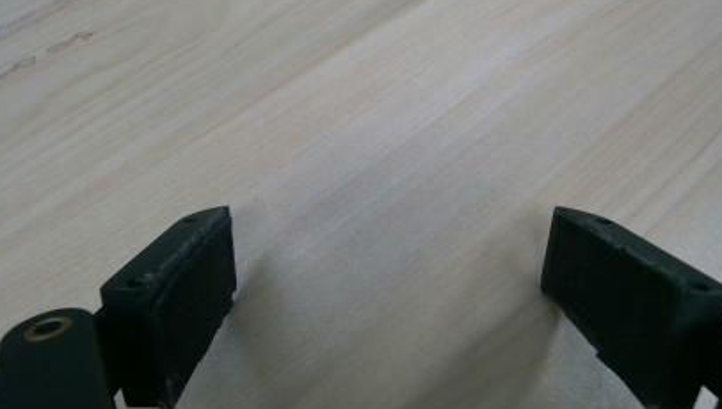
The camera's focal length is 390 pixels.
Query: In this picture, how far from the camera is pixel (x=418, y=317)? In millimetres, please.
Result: Roughly 102 millimetres.
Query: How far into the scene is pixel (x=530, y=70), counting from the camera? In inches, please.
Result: The depth is 5.3 inches.
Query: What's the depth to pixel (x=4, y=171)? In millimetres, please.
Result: Estimated at 126 millimetres.
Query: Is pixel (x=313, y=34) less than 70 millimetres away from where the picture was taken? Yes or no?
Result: No
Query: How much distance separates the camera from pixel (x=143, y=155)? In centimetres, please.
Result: Close to 12.6 centimetres.
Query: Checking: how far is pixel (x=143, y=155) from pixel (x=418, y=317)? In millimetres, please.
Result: ~102 millimetres
